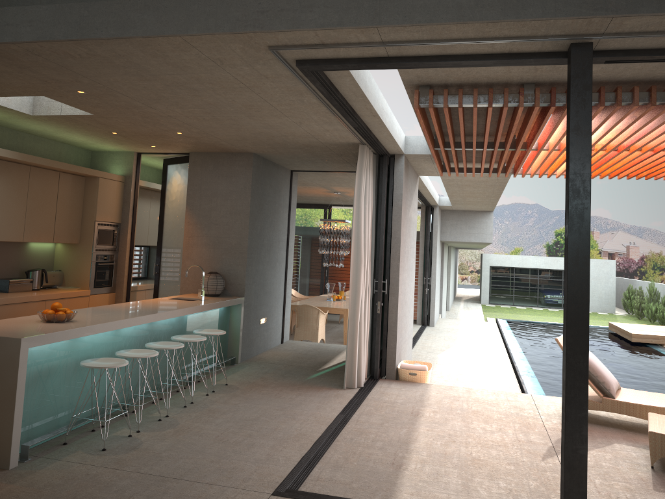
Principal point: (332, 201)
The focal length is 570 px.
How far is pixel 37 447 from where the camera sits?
442 centimetres

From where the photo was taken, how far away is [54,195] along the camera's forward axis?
24.7 ft

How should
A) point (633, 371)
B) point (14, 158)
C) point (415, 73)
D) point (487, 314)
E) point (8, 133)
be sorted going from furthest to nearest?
1. point (487, 314)
2. point (633, 371)
3. point (8, 133)
4. point (14, 158)
5. point (415, 73)

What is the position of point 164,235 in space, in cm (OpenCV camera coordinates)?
(-264, 54, 902)

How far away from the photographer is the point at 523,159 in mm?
6522

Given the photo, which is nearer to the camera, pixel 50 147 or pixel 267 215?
pixel 50 147

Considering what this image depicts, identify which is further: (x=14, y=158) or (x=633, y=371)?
(x=633, y=371)

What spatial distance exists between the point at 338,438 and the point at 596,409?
2.77 meters

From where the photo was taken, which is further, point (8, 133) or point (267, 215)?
point (267, 215)

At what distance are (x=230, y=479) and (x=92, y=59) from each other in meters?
3.19

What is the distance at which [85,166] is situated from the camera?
28.6 feet

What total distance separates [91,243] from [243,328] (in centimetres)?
242

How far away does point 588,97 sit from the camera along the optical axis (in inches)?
134

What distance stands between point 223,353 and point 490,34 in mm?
5904

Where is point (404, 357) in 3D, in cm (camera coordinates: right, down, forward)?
(107, 231, 851)

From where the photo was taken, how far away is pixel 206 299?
7509 mm

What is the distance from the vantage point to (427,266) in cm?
1545

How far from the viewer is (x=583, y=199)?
337cm

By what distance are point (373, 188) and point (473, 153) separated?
1754mm

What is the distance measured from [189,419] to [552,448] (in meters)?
3.28

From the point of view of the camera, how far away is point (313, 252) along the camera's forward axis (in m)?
17.2

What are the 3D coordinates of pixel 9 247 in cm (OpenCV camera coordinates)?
(-413, 59, 733)

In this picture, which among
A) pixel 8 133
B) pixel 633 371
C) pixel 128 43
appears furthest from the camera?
pixel 633 371
